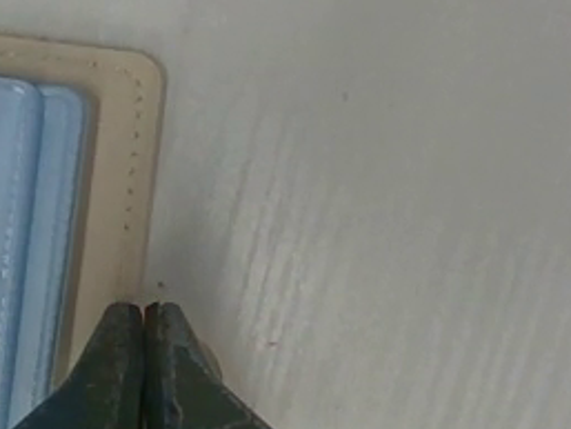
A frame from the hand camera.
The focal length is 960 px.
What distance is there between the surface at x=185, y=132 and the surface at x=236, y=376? That's roughly 41 millimetres.
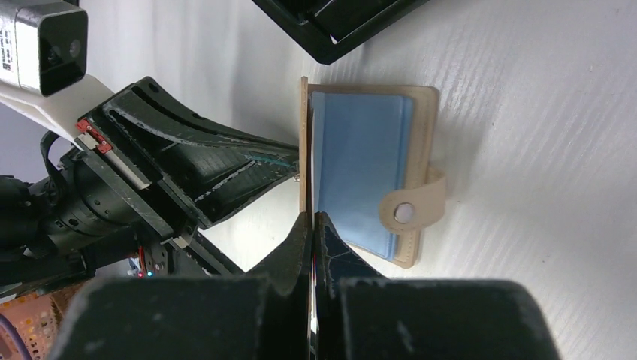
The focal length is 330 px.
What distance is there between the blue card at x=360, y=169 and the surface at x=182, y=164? That's roughly 114 millimetres.
